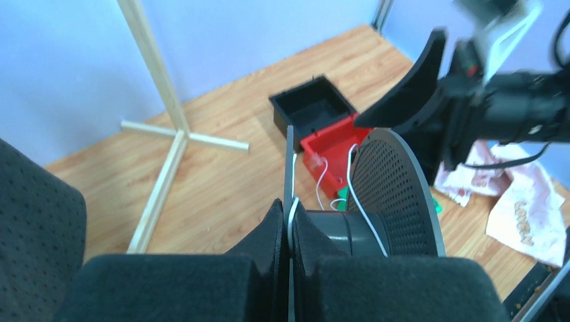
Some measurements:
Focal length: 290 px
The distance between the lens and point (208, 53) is 61.1 cm.
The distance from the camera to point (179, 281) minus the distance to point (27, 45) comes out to -37.7 cm.
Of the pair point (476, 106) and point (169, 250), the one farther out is point (169, 250).
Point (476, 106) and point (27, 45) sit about 56.1 cm from each other.
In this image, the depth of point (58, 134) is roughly 53.8 cm.
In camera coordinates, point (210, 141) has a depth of 60.1 cm.
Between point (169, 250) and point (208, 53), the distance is 40.3 cm.
